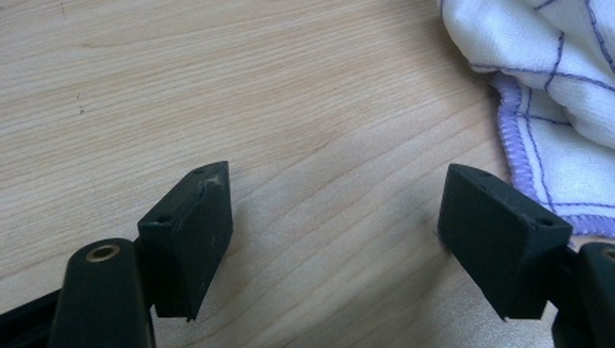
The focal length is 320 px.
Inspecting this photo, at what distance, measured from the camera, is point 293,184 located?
0.365 feet

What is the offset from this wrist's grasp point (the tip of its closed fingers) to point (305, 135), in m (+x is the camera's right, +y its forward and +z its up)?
(-0.010, 0.008, 0.022)

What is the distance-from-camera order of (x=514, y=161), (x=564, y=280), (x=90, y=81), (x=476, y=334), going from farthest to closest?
(x=90, y=81) → (x=514, y=161) → (x=476, y=334) → (x=564, y=280)

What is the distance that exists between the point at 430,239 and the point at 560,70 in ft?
0.238

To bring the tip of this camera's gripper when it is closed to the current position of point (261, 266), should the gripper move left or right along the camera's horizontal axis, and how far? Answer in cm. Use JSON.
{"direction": "left", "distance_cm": 2.4}

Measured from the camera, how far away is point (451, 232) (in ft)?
0.300

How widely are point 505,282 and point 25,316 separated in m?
0.094

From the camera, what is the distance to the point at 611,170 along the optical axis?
0.114 meters

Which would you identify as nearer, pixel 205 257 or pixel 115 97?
pixel 205 257

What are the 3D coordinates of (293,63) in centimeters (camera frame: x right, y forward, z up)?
(-0.6, 13.9, 4.9)

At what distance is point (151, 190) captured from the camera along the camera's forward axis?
0.362 ft

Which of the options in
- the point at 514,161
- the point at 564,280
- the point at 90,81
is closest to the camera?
the point at 564,280

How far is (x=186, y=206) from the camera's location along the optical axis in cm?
6.8

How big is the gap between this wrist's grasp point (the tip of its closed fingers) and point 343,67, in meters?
0.060

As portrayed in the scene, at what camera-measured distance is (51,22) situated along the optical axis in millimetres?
152

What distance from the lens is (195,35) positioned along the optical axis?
0.148 metres

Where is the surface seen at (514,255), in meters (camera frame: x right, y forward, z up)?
(0.043, 0.065, -0.017)

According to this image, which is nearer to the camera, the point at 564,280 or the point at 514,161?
the point at 564,280

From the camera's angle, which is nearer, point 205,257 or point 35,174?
point 205,257

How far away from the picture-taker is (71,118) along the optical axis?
0.125 meters

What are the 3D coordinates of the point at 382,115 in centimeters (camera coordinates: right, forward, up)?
(3.0, 12.6, 2.4)

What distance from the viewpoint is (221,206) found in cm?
8.3

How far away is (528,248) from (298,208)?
6.5cm

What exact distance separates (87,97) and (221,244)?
0.095 meters

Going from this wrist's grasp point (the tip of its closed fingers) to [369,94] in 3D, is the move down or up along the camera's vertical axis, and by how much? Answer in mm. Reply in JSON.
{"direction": "up", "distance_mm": 40}

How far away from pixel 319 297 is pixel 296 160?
0.158 feet

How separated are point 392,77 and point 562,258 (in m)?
0.095
